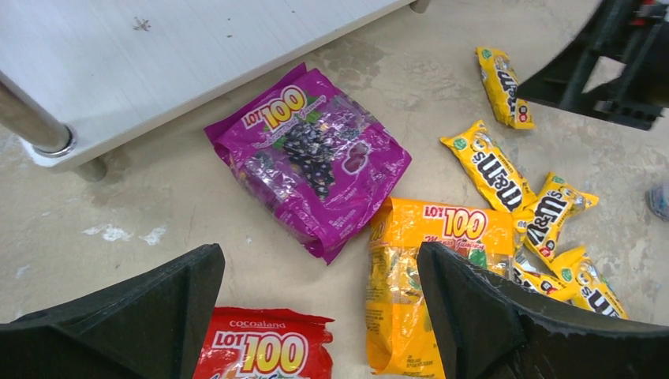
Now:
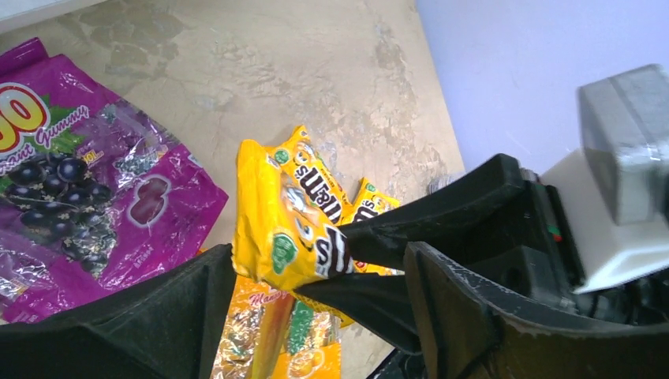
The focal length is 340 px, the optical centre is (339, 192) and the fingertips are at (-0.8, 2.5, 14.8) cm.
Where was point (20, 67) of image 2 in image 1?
[296, 78]
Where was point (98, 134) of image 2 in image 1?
[330, 113]
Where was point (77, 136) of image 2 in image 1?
[319, 113]
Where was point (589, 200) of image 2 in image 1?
out of view
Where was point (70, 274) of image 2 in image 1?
[309, 193]
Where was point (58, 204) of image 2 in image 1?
[306, 154]
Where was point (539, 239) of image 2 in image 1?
out of view
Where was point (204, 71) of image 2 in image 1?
[398, 82]
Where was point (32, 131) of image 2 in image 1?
[297, 110]
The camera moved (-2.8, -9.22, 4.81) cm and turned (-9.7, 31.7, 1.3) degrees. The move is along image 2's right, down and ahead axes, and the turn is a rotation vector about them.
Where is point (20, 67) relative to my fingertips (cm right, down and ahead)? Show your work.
Match in image 1: (296, 78)
Lens distortion: small
Corrected for the turn = (296, 78) rotated by (9.7, -31.7, -1.3) degrees = (42, -34)
Parallax in y = -34 - 67 = -101 px
Pixels from centre = -34 - 192 = -226 px
Depth = (focal length · move down - pixels from centre · move ahead) / parallax = (340 · (-9.22) - (-226) · 4.81) / (-101) = (-3134.8 - (-1087.06)) / (-101) = -2047.74 / (-101) = 20.3 cm
Right of the camera ≈ -19.3 cm
Down from the camera ≈ -7.5 cm
From the fingertips = (right, down, depth) - fingertips = (-19.3, -7.5, 20.3) - (-0.8, 2.5, 14.8) = (-18.5, -10.0, 5.5) cm
Between the fingers? no
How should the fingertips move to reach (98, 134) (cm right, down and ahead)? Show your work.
Match in image 1: (330, 113)
Lens distortion: small
Corrected for the turn = (330, 113) rotated by (9.7, -31.7, -1.3) degrees = (104, 27)
Parallax in y = 27 - 134 = -107 px
Pixels from centre = 27 - 192 = -165 px
Depth = (focal length · move down - pixels from centre · move ahead) / parallax = (340 · (-9.22) - (-165) · 4.81) / (-107) = (-3134.8 - (-793.65)) / (-107) = -2341.15 / (-107) = 21.9 cm
Right of the camera ≈ -15.8 cm
Down from the camera ≈ -3.8 cm
From the fingertips = (right, down, depth) - fingertips = (-15.8, -3.8, 21.9) - (-0.8, 2.5, 14.8) = (-15.0, -6.3, 7.1) cm
Between the fingers? no
